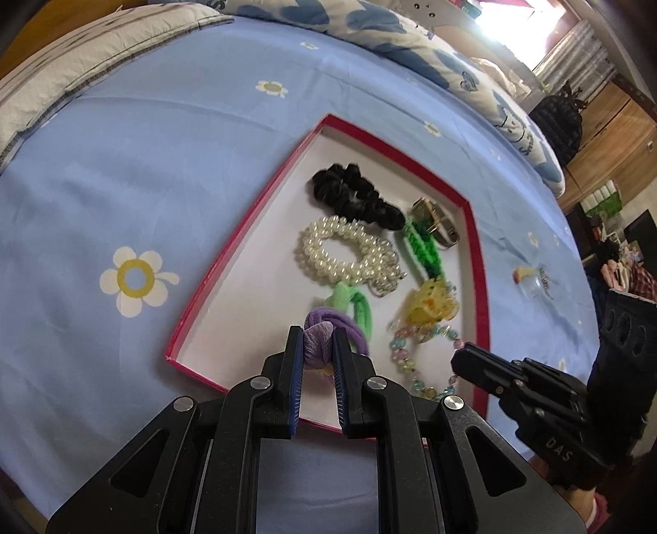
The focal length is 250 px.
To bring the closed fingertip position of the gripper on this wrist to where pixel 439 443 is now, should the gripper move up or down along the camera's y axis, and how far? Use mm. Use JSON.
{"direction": "down", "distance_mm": 17}

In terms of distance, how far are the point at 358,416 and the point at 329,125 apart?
11.35 inches

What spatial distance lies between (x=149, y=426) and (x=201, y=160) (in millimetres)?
200

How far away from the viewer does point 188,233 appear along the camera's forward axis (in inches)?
6.03

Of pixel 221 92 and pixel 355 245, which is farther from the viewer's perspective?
pixel 221 92

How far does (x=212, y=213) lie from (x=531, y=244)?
58.7 cm

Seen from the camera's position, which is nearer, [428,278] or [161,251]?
[161,251]

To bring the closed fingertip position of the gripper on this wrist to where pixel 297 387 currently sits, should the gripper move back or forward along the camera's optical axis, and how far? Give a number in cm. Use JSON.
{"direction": "back", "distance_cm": 5.1}

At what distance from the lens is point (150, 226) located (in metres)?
0.144

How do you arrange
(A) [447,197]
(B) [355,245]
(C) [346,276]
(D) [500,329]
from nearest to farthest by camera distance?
(C) [346,276]
(B) [355,245]
(D) [500,329]
(A) [447,197]

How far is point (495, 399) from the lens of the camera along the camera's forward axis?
185 mm

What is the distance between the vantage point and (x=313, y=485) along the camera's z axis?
10.6cm

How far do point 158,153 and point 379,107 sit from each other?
0.359 m

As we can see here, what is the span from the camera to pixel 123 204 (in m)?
0.142

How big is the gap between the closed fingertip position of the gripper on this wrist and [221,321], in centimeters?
5.5

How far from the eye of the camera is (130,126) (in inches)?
6.84

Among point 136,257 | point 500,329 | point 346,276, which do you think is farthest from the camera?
point 500,329

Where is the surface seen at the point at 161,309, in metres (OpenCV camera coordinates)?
(-0.088, 0.022, 0.124)

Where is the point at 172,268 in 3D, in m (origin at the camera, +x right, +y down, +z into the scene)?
(-0.088, -0.001, 0.137)

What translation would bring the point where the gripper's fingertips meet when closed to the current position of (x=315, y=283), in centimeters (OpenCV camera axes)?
(-0.1, -2.6, 4.1)

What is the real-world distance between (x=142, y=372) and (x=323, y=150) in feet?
0.831

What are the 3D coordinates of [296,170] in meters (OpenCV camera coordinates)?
(-0.018, -0.091, 0.219)

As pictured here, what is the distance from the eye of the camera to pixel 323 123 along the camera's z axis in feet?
0.821

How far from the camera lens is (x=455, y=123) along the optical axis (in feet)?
1.661

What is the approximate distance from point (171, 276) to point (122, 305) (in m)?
0.036

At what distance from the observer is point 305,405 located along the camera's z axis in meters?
0.131

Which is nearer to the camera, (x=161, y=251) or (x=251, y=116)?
(x=161, y=251)
